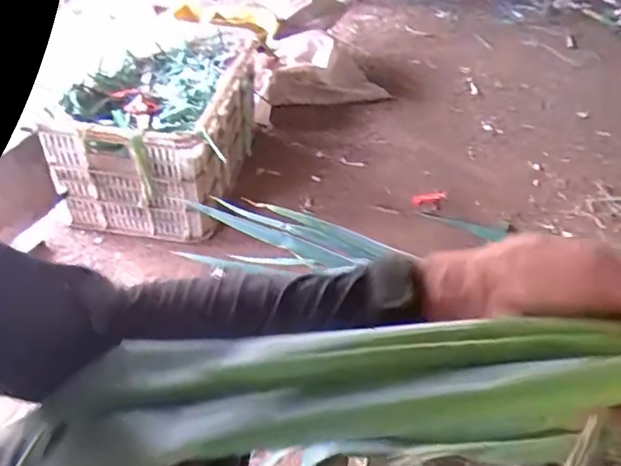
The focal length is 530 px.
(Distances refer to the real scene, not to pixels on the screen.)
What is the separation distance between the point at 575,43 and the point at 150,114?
6.695ft

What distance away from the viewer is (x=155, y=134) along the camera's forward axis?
1.141 metres

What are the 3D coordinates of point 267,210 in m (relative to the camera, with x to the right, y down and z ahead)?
(-0.083, -0.043, 1.017)

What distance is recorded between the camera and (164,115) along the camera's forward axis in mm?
1308

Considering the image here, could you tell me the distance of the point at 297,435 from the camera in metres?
0.219

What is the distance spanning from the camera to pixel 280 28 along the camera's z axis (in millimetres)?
2153

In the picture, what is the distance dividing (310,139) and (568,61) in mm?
1499

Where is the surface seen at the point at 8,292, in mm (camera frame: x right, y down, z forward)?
(-174, 34, 304)

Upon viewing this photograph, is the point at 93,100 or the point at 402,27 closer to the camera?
the point at 93,100

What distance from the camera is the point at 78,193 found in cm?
128.7

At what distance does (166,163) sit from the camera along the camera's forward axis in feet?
3.947

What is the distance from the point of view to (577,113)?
2.045 m

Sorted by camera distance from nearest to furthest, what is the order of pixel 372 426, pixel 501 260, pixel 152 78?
pixel 372 426
pixel 501 260
pixel 152 78

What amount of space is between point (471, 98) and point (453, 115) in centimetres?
9.4

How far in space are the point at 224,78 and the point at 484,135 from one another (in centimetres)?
98.5

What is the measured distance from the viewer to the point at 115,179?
1255mm

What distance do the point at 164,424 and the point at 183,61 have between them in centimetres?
147.5

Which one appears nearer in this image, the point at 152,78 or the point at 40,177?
the point at 40,177

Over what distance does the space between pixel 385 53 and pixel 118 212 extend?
54.70 inches

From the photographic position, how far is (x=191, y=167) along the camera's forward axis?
1.216 meters

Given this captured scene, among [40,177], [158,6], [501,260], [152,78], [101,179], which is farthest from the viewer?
[158,6]

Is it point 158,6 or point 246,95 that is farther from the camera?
point 158,6

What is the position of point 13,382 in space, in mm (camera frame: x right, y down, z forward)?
(-178, 90, 316)
